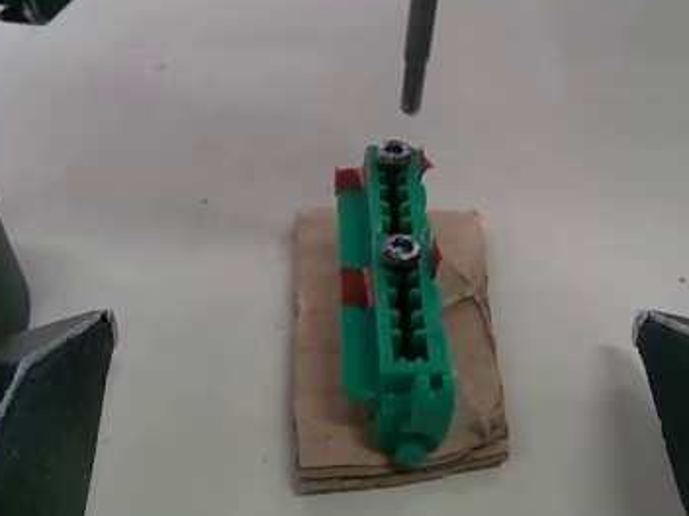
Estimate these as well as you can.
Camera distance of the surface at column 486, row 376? 10.0 cm
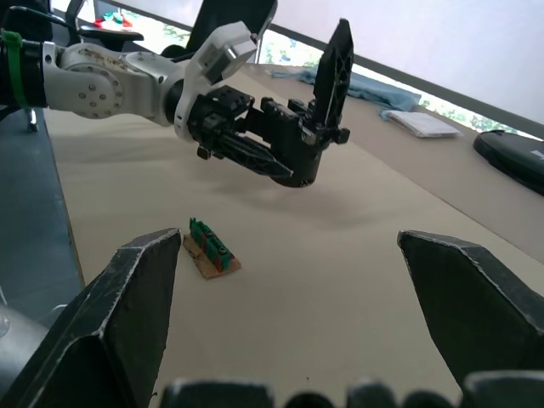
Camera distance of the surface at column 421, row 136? 61.1 cm
